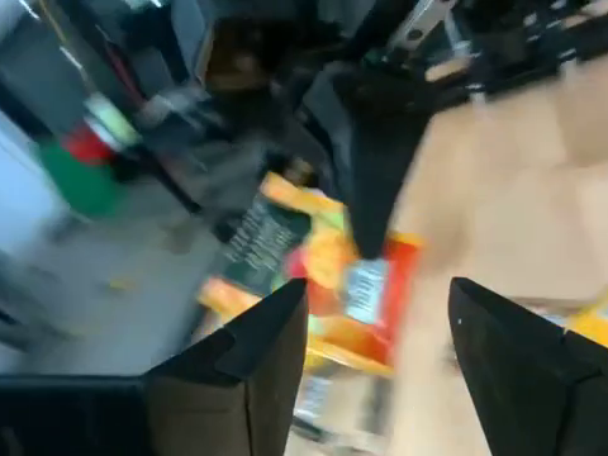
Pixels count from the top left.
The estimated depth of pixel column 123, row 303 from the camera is one hundred twelve inches.
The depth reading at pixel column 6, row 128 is one hundred forty inches.
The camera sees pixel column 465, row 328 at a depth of three inches.
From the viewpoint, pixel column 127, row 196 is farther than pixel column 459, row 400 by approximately one hundred fifty-three inches.
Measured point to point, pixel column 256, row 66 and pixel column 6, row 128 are one hundred sixty-five inches apart.
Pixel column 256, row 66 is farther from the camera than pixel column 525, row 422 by five inches.
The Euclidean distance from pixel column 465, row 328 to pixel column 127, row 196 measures one hundred seventy-five inches.
